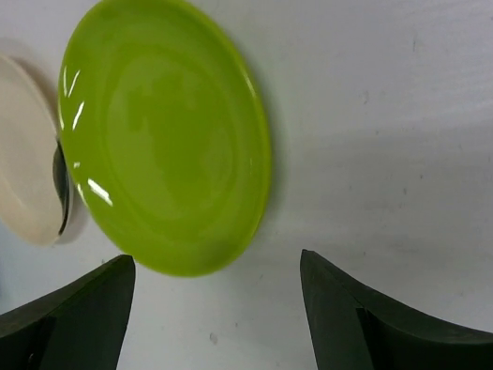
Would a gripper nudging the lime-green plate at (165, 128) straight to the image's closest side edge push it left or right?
left
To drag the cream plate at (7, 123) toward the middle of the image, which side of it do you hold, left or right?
right
